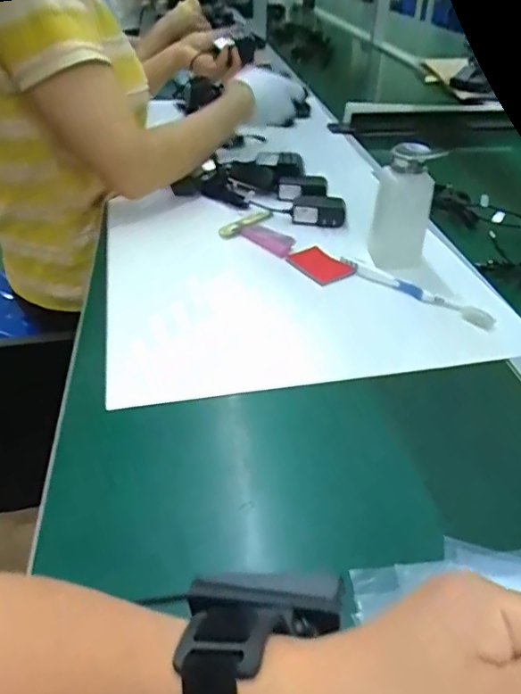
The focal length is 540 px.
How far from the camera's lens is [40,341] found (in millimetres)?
664

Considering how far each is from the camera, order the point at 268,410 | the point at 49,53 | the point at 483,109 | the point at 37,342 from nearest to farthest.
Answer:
the point at 268,410 < the point at 49,53 < the point at 37,342 < the point at 483,109

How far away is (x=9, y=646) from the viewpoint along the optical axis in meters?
0.23

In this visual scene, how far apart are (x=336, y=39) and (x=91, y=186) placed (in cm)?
158.4

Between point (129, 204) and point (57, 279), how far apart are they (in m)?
0.16

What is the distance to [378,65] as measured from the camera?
7.318 feet

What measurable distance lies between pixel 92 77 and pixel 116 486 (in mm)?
503

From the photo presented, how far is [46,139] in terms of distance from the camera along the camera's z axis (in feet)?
2.17

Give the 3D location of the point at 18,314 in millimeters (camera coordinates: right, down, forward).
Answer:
(-431, -58, 964)

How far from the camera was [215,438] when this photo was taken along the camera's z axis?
473mm

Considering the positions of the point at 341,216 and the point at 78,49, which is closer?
the point at 78,49

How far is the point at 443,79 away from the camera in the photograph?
1.48 metres

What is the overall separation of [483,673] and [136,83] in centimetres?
80.6

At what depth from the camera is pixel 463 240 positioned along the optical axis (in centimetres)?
82.0

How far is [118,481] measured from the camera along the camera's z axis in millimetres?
469

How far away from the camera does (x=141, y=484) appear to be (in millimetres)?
474

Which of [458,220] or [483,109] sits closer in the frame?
[458,220]

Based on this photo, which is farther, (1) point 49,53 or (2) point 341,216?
(2) point 341,216

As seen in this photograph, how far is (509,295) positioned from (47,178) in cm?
63.4

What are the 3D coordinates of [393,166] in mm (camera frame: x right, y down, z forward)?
(146, -198, 594)

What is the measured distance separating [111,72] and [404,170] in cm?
40.4

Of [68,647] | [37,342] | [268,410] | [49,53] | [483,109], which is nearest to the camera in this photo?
[68,647]

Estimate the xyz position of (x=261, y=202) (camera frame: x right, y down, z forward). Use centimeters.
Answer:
(0.2, -20.4, 76.6)
